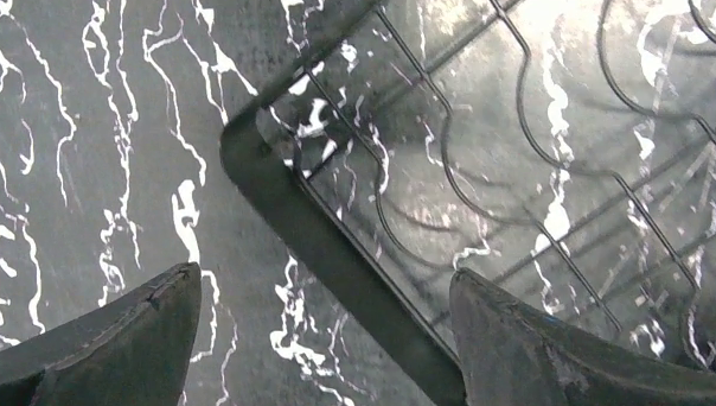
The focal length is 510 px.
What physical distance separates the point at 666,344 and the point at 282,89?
22.6 cm

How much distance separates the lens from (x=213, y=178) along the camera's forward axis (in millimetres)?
247

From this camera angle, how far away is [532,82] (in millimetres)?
224

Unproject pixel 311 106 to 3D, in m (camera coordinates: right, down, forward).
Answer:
(-0.021, -0.044, 0.233)

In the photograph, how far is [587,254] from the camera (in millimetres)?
248

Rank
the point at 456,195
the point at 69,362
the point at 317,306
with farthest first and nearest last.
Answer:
1. the point at 317,306
2. the point at 456,195
3. the point at 69,362

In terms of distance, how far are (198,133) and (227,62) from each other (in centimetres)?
3.6

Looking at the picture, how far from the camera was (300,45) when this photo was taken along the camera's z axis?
0.225m

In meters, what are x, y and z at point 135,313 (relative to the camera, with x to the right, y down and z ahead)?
(-0.045, 0.022, 0.100)

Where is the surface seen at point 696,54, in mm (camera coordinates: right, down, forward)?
(138, -61, 217)

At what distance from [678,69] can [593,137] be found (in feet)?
0.136

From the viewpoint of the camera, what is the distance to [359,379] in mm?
280

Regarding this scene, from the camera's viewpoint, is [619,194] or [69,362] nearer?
[69,362]

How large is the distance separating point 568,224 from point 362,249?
9.8 centimetres

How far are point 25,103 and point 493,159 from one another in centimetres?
22.5

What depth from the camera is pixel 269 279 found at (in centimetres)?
26.3

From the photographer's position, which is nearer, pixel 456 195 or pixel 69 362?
pixel 69 362

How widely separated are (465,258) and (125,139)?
17.5 centimetres

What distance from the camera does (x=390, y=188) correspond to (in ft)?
0.798

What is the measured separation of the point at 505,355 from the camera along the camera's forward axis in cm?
10.4

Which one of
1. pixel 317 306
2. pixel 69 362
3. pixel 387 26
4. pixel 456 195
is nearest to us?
pixel 69 362

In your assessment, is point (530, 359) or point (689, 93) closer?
point (530, 359)

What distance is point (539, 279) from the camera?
25.3cm
